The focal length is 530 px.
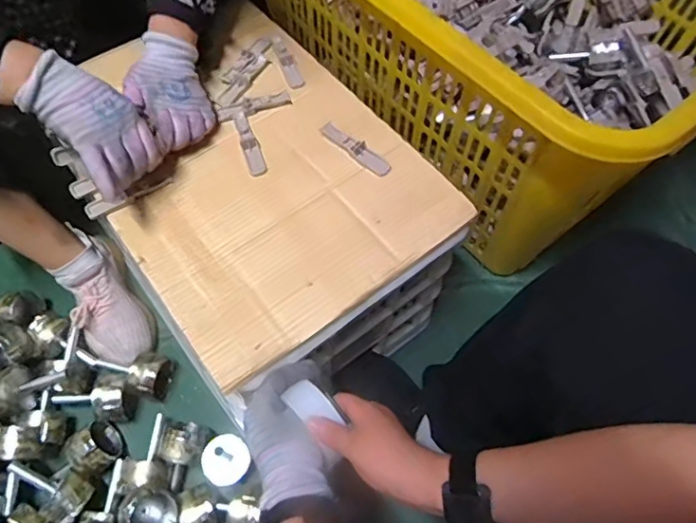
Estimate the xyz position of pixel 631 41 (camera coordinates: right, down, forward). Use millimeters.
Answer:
(454, -353, 861)

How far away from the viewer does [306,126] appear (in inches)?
26.37

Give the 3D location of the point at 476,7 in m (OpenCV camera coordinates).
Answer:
(0.233, -0.463, 0.962)

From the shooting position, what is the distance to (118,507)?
0.671 metres

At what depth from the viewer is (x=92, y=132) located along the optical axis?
0.500 m

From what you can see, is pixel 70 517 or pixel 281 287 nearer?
pixel 281 287

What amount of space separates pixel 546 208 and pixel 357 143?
0.288 m

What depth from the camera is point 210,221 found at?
0.600m

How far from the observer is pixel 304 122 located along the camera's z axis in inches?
26.50

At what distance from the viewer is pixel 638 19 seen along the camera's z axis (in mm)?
919

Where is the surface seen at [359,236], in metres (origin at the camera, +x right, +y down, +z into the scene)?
(0.013, -0.028, 0.596)

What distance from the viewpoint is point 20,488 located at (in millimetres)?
669

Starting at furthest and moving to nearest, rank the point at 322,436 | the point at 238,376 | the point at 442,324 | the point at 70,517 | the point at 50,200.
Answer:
the point at 442,324 > the point at 50,200 > the point at 70,517 > the point at 238,376 > the point at 322,436

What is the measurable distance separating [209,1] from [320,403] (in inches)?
19.50

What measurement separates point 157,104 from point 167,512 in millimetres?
494

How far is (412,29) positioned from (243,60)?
23.6 centimetres

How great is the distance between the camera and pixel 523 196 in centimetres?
73.7

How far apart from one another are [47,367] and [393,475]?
57.4cm

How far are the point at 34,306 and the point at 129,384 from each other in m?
0.220

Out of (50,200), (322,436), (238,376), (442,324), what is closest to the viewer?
(322,436)

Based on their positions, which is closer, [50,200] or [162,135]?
[162,135]

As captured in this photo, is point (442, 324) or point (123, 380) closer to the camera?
point (123, 380)

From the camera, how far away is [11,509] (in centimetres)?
65.3
